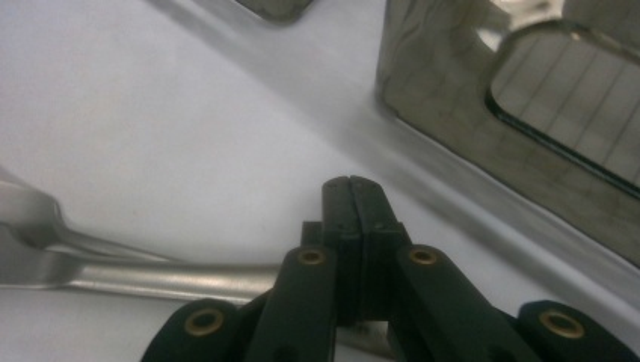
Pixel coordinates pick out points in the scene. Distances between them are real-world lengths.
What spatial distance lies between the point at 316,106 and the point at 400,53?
42 mm

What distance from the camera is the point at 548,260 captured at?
0.341 ft

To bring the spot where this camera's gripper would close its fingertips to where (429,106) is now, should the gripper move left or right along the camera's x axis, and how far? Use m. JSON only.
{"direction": "right", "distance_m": 0.025}

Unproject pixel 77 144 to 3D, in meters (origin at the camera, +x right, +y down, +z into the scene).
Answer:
(-0.094, -0.014, 0.127)

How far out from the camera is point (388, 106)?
0.119 m

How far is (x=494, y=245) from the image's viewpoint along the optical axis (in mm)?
106

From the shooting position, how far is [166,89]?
0.132 metres

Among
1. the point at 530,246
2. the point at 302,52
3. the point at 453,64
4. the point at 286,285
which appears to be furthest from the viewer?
the point at 302,52

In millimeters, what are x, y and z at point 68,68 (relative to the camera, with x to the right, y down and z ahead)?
(-107, -48, 138)

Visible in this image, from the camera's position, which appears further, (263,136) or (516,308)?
(263,136)

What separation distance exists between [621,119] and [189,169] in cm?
15.5

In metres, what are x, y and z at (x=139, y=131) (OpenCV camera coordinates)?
(-0.070, -0.019, 0.127)

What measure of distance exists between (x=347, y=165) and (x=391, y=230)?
1.88 inches

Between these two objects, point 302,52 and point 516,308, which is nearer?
point 516,308

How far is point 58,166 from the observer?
12.4cm

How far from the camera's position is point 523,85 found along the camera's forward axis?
121 millimetres

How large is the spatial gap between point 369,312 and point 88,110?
0.132 meters

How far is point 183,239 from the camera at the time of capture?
0.370 ft

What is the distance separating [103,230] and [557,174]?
5.72 inches

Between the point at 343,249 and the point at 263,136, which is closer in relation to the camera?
the point at 343,249

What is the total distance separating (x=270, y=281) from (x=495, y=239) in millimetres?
74

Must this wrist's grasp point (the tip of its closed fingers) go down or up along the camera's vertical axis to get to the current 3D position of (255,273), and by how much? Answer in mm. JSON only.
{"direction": "down", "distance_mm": 19}

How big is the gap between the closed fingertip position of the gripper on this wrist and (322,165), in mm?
16

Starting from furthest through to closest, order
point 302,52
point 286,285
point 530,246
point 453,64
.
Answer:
1. point 302,52
2. point 530,246
3. point 453,64
4. point 286,285

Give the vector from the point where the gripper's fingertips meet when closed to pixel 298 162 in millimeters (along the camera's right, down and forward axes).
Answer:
(-17, -13, 7)

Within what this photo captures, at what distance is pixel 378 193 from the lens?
3.44 inches

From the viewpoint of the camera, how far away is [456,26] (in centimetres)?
7.2
